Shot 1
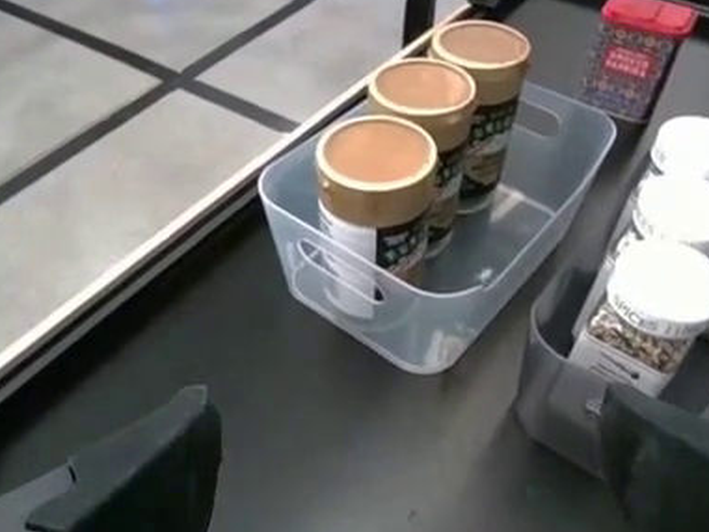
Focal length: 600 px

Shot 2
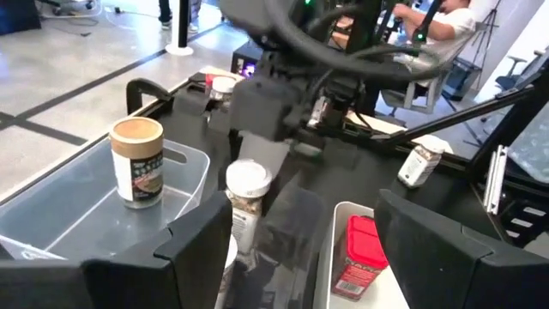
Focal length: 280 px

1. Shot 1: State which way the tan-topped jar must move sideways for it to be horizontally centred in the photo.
Left.
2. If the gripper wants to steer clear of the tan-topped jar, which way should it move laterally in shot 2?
Right.
